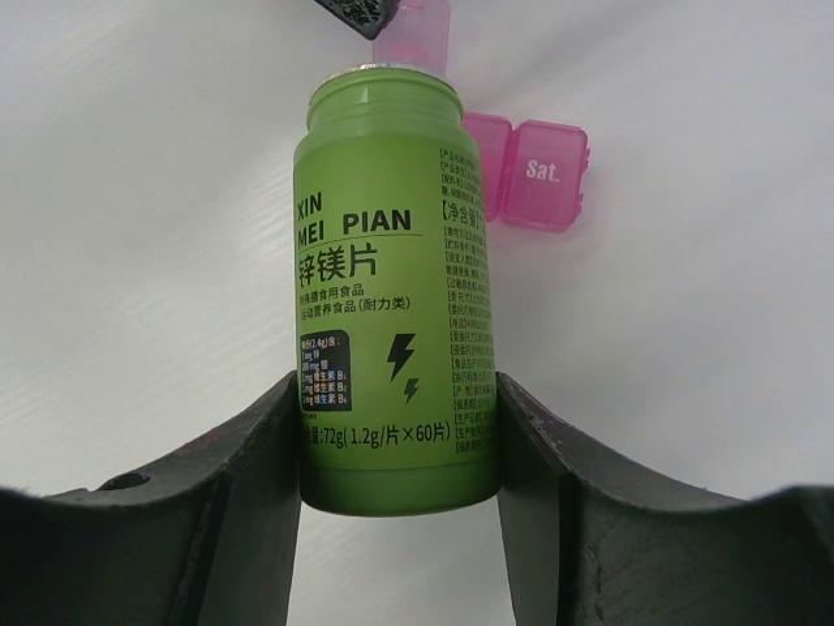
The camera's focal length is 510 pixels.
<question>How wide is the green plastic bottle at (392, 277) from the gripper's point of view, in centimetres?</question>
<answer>4.5</answer>
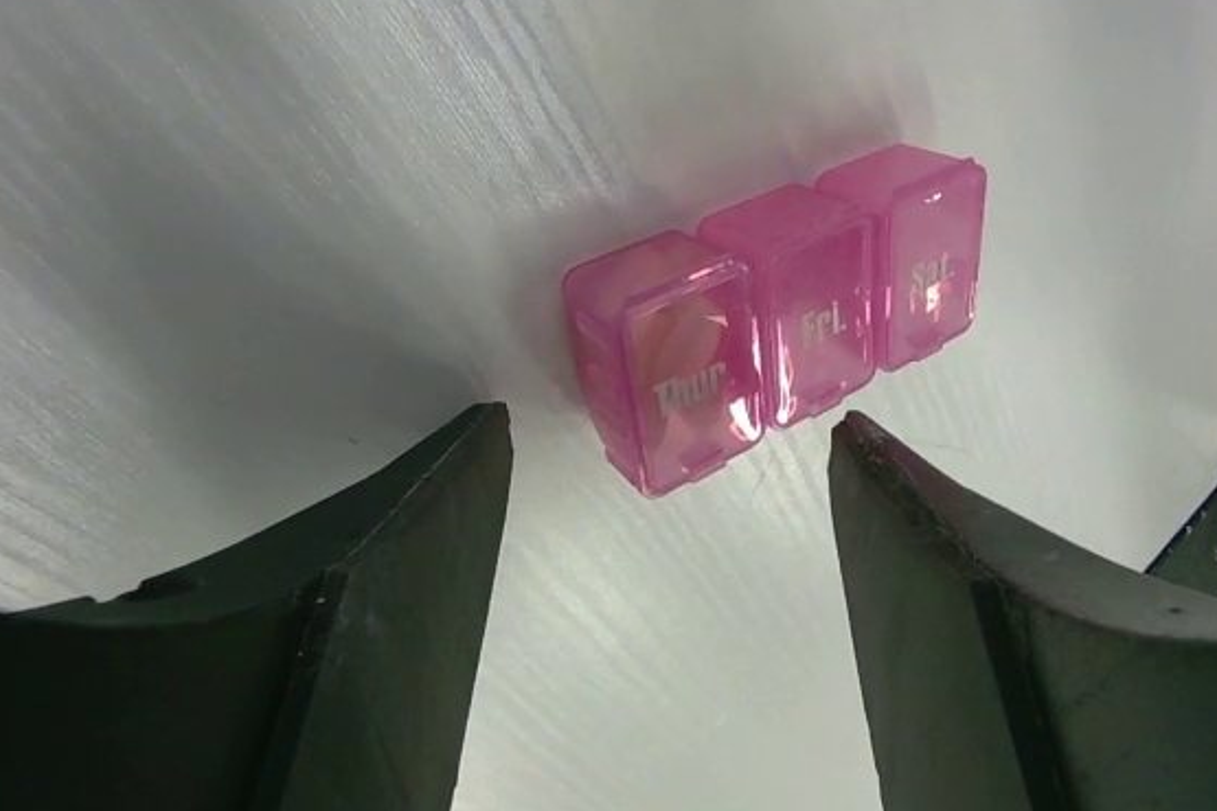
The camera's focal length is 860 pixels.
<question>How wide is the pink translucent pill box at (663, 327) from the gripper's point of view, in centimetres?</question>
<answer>3.2</answer>
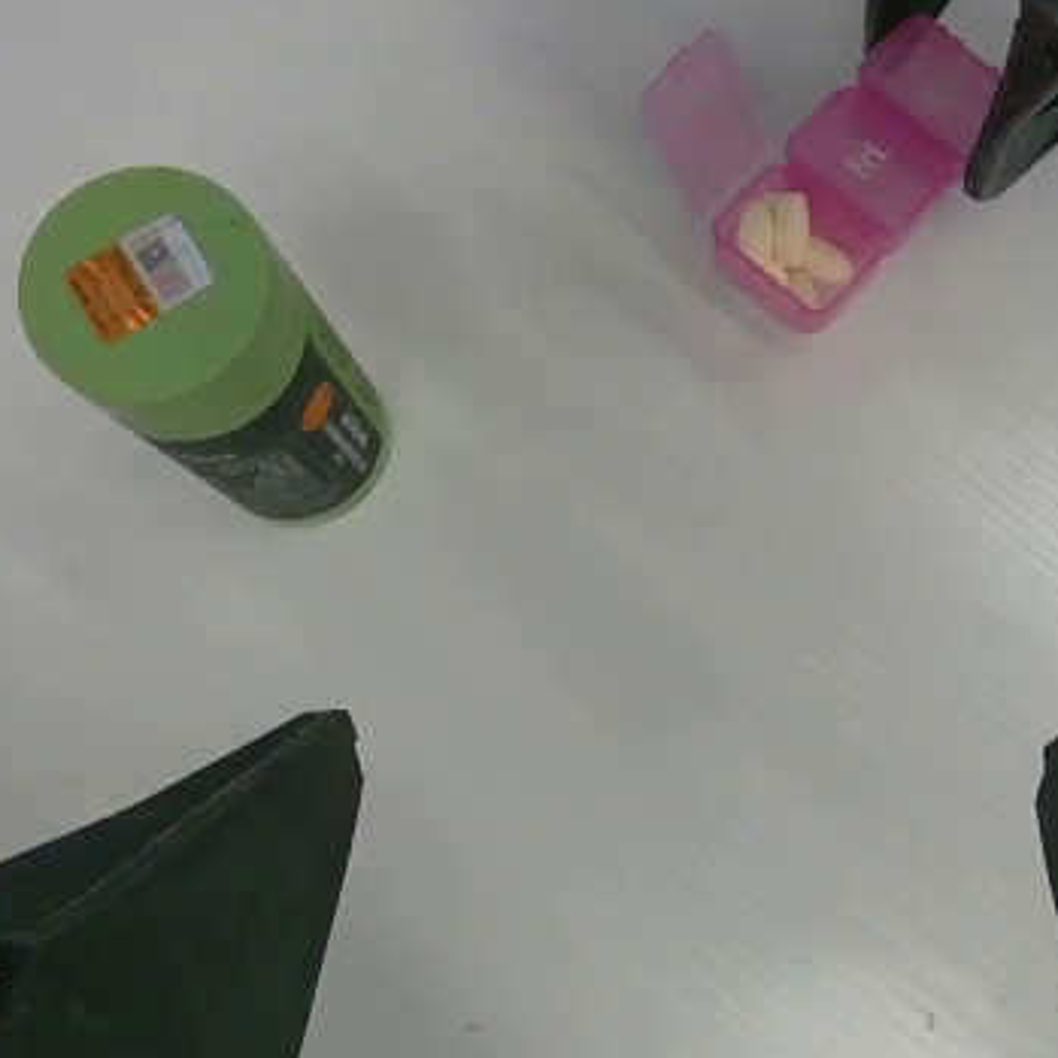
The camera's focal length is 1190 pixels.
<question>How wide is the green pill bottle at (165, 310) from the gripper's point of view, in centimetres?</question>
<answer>4.5</answer>
